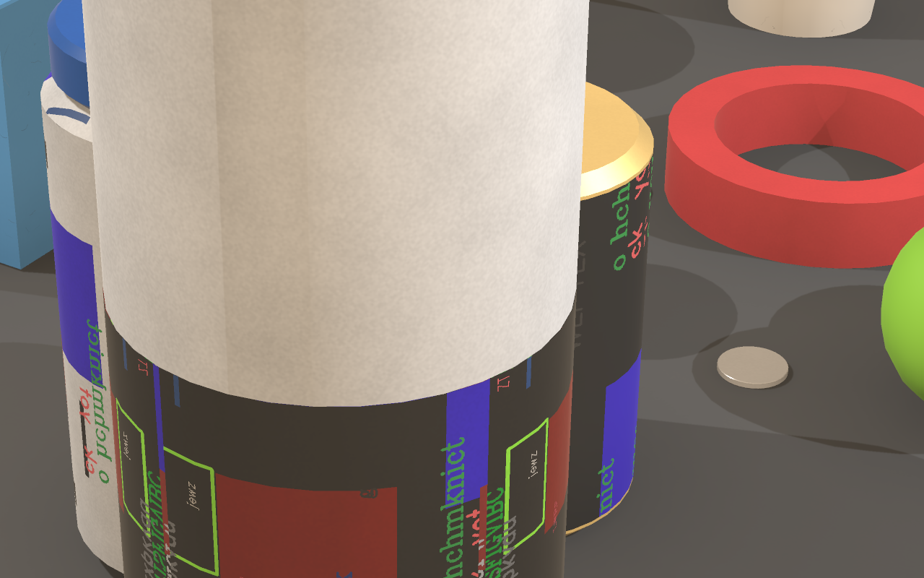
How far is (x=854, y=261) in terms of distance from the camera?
0.750 metres

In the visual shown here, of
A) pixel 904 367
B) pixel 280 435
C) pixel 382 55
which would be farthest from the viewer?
pixel 904 367

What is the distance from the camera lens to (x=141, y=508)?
1.390ft

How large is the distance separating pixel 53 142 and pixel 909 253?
254 millimetres

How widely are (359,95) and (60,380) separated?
34.5 cm

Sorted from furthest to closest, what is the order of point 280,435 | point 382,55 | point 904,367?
point 904,367, point 280,435, point 382,55

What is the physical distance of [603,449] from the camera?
1.998 feet

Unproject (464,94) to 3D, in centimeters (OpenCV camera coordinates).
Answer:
(0.0, -3.1, 36.8)

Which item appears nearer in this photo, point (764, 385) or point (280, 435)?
point (280, 435)

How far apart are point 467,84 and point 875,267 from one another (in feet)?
1.340

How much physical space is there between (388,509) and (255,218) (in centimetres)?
6.1

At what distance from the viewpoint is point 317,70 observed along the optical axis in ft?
1.177

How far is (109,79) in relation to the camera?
38.2 cm

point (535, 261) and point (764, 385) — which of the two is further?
point (764, 385)

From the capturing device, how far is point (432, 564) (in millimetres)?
411

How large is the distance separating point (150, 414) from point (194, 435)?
0.45 inches

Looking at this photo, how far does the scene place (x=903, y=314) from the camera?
65.2cm

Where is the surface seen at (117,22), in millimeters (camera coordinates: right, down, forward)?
(-56, -43, 373)

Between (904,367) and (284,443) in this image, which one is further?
(904,367)

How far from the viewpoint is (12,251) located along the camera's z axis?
0.739m

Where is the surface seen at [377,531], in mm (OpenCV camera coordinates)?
(-15, 43, 404)

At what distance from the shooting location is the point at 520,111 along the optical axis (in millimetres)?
377
